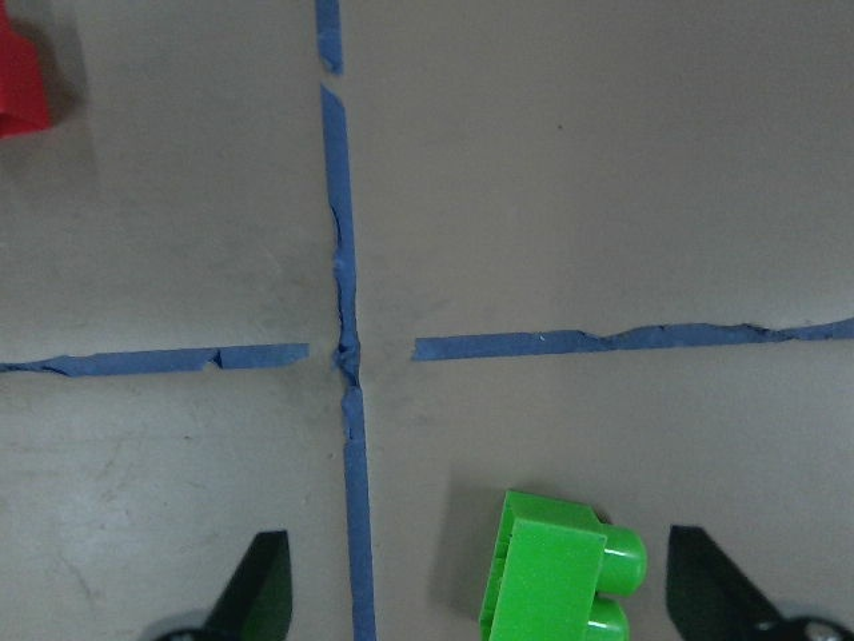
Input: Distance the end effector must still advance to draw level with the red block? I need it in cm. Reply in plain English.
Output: 10.3 cm more.
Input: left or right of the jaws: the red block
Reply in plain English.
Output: Hmm, left.
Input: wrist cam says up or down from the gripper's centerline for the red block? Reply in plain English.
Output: That's a move up.
